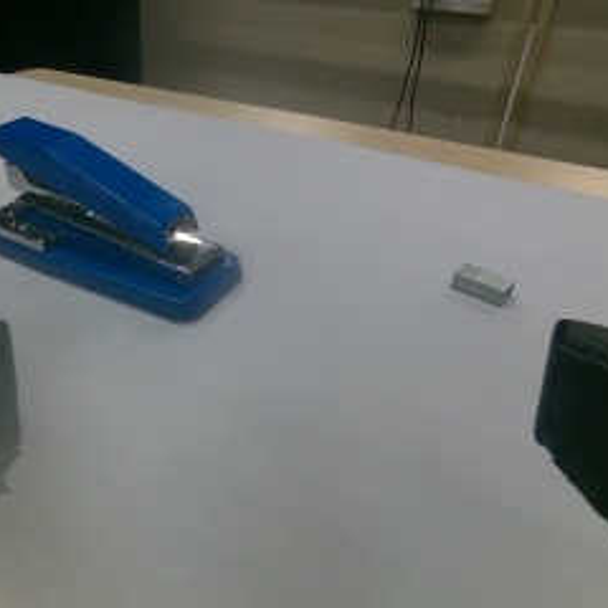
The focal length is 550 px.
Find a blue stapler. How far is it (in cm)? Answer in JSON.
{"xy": [92, 226], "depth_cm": 26.0}
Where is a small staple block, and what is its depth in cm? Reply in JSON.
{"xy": [487, 285], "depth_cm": 24.3}
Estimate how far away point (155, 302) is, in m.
0.24
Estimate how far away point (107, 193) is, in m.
0.24
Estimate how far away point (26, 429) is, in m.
0.19
